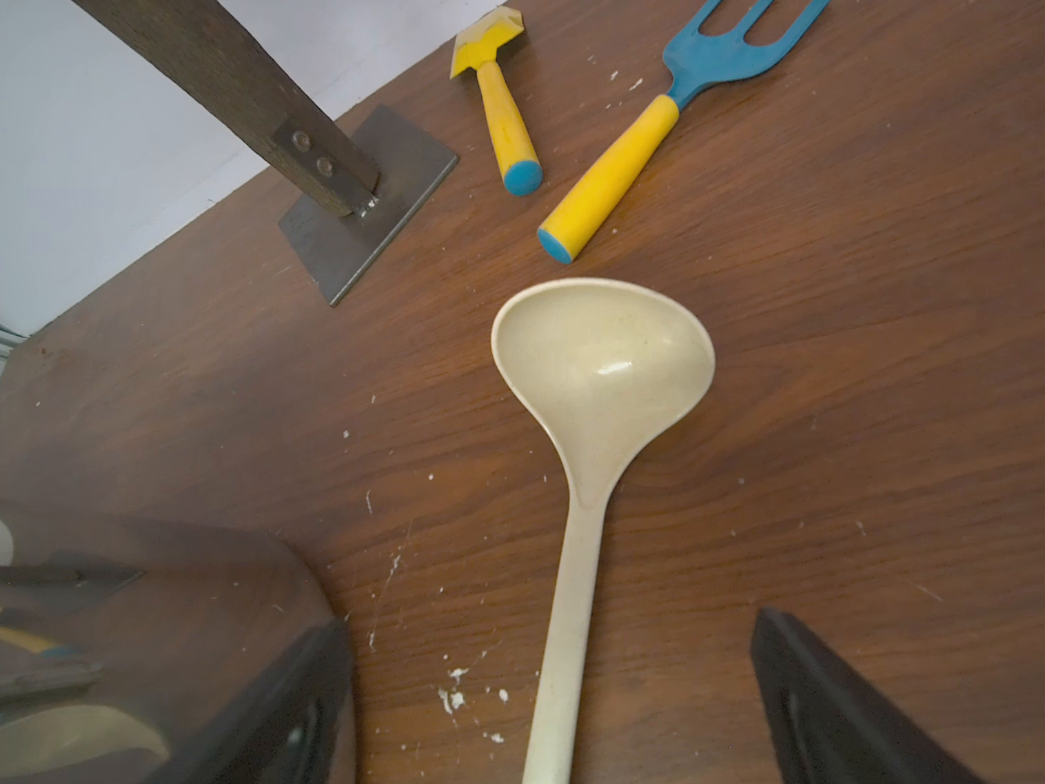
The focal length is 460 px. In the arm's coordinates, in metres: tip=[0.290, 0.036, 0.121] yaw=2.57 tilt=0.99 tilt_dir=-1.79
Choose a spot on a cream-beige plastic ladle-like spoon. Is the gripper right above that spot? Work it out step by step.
Cream-beige plastic ladle-like spoon: at (584, 539)
Spot straight below the gripper: (671, 635)
Gap right in the image ≈ -0.031 m
Gap up in the image ≈ 0.035 m
Image right, in the arm's axes = (cos(yaw), sin(yaw)) = (cos(2.57), sin(2.57)) = (-0.841, 0.541)
Image up, in the arm's axes = (-sin(yaw), cos(yaw)) = (-0.541, -0.841)
Move = gap right * image right + gap up * image up = -0.031 * (-0.841, 0.541) + 0.035 * (-0.541, -0.841) = (0.007, -0.046) m
New position = tip + move = (0.290, 0.036) + (0.007, -0.046) = (0.297, -0.010) m
Length of the move = sqrt(0.007^2 + (-0.046)^2) = 0.047 m
Lined up (within 0.02 m)? 0.047 >= 0.02, so no
